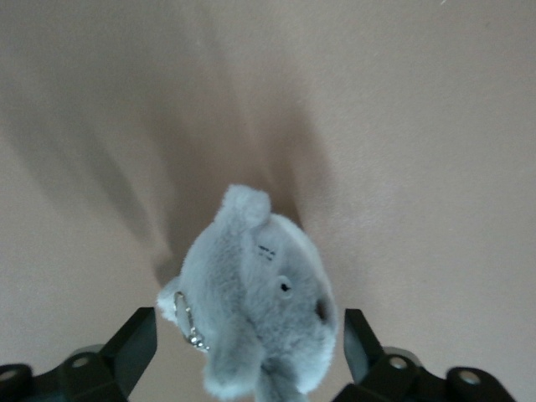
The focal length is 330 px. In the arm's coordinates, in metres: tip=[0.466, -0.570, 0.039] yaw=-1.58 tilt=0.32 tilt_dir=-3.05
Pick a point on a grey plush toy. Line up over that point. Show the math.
Grey plush toy: at (250, 297)
Spot straight below the gripper: (251, 275)
Gap right in the picture ≈ 0.003 m
Gap up in the picture ≈ 0.037 m (measured in the arm's xy plane; from this camera angle, the point appears below the landing spot)
Picture right, in the arm's axes = (cos(yaw), sin(yaw)) = (cos(-1.58), sin(-1.58)) = (-0.009, -1.000)
Picture up, in the arm's axes = (-sin(yaw), cos(yaw)) = (1.000, -0.009)
Move = gap right × picture right + gap up × picture up = 0.003 × (-0.009, -1.000) + 0.037 × (1.000, -0.009) = (0.037, -0.003) m
Target = tip + move = (0.466, -0.570) + (0.037, -0.003) = (0.503, -0.573) m
Length of the move = √(0.037² + (-0.003)²) = 0.037 m
Lined up already (within 0.02 m)? 0.037 ≥ 0.02, so no
